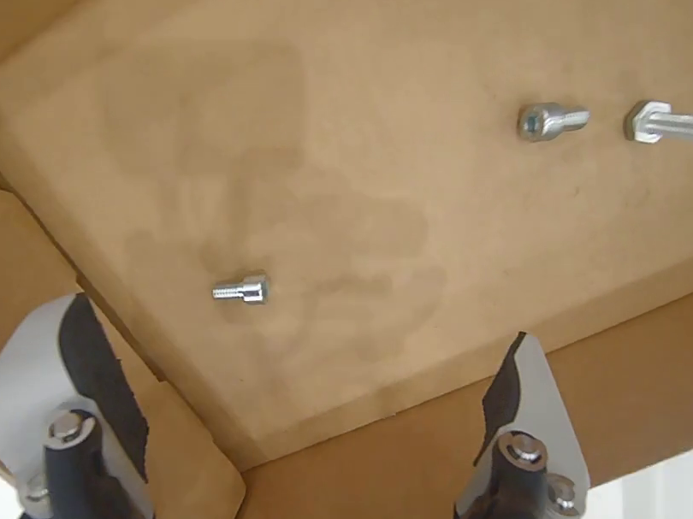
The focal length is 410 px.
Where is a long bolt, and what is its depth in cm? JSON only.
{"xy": [687, 126], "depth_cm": 12.1}
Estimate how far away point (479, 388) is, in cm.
19.1
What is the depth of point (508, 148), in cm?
14.6
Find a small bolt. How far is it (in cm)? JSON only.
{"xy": [244, 289], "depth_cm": 16.3}
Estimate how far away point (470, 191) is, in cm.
15.3
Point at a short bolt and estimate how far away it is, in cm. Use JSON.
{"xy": [551, 121], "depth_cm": 13.2}
